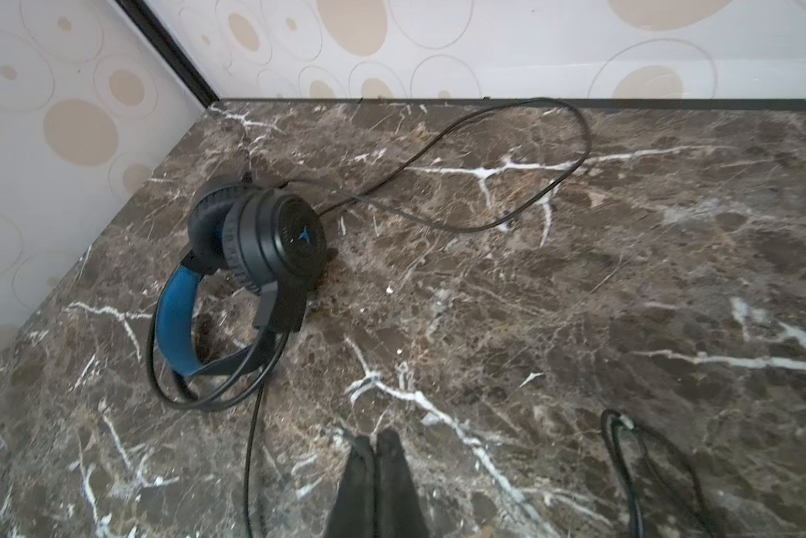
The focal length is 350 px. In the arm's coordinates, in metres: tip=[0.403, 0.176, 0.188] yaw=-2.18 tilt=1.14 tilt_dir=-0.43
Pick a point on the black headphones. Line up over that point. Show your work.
Black headphones: at (254, 228)
Where the gripper would land: (469, 493)
Offset right in the image: about -0.137 m
Offset up in the image: about 0.175 m
Image right, in the arm's axes = (cos(yaw), sin(yaw)) = (cos(-2.18), sin(-2.18)) = (-0.572, -0.820)
Image up, in the arm's axes = (-sin(yaw), cos(yaw)) = (0.820, -0.572)
Move = offset right * image right + offset up * image up = -0.137 * (-0.572, -0.820) + 0.175 * (0.820, -0.572) = (0.222, 0.012) m
Goal = tip + move = (0.403, 0.176) + (0.222, 0.012) = (0.625, 0.188) m
Distance to move = sqrt(0.222^2 + 0.012^2) = 0.222 m
Lined up before the move (within 0.02 m)? 0.222 >= 0.02, so no
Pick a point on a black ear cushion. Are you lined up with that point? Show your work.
Black ear cushion: at (206, 220)
Where the gripper would land: (469, 493)
Offset right in the image: about -0.209 m
Offset up in the image: about 0.214 m
Image right, in the arm's axes = (cos(yaw), sin(yaw)) = (cos(-2.18), sin(-2.18)) = (-0.572, -0.820)
Image up, in the arm's axes = (-sin(yaw), cos(yaw)) = (0.820, -0.572)
Move = offset right * image right + offset up * image up = -0.209 * (-0.572, -0.820) + 0.214 * (0.820, -0.572) = (0.295, 0.049) m
Goal = tip + move = (0.403, 0.176) + (0.295, 0.049) = (0.698, 0.225) m
Distance to move = sqrt(0.295^2 + 0.049^2) = 0.299 m
Lined up (within 0.02 m)? 0.299 >= 0.02, so no
